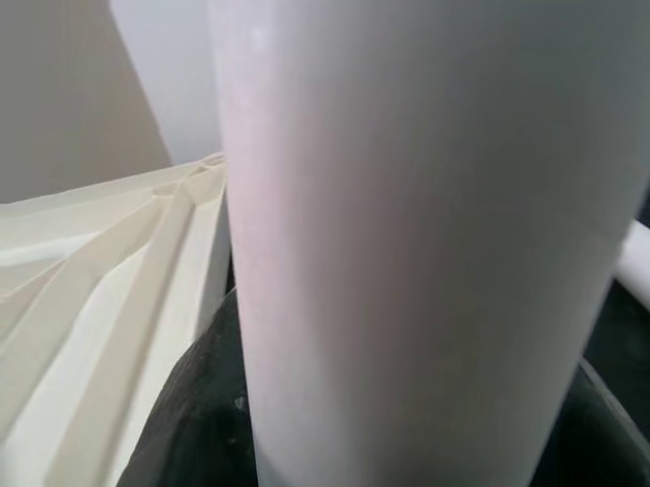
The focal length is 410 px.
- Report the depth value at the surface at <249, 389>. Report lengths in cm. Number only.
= 6.1
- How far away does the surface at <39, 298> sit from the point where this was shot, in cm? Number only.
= 27.0
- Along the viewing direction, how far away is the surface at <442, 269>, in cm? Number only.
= 5.0
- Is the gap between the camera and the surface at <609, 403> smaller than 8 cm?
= yes
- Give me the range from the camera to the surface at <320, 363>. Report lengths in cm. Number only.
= 5.7
